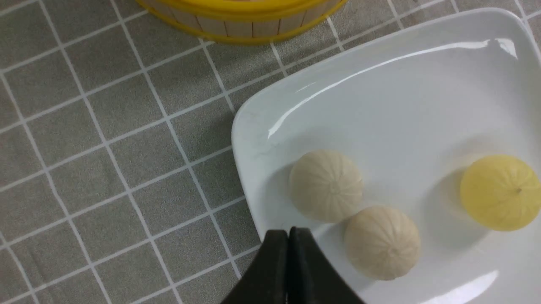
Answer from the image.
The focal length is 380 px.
Prompt: camera to the spot at [296, 92] distance pls
Response: 27.7 centimeters

Prompt: So how far away from us is the spot at [412, 172] in this picture?
Response: 29.2 centimeters

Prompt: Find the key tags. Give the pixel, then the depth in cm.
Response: can't see any key tags

Prompt: How far into the scene is the plate at [380, 106], counting from the camera?
Response: 29.0 centimeters

